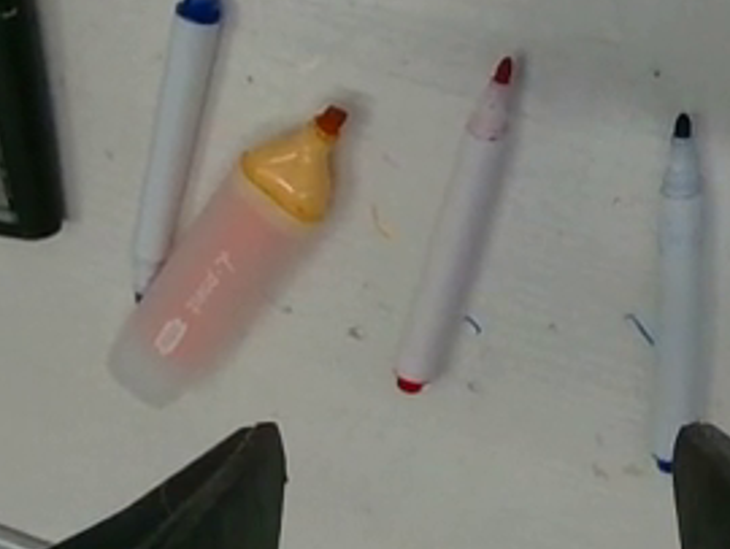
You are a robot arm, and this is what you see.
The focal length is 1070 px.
What's the range from the camera to the spot at pixel 504,120 (cm)?
Answer:
22.3 centimeters
Tell me if the spot at pixel 244,277 is beyond 20 centimeters from the camera.
Answer:
yes
Estimate depth: the spot at pixel 352,447. I need it in cm.
Answer:
28.6 centimeters
Which has the lower depth value, the spot at pixel 233,293 or the spot at pixel 139,461?
Answer:
the spot at pixel 233,293
dist the spot at pixel 139,461 to the spot at pixel 233,293 (cm)?
Answer:
8.3 centimeters
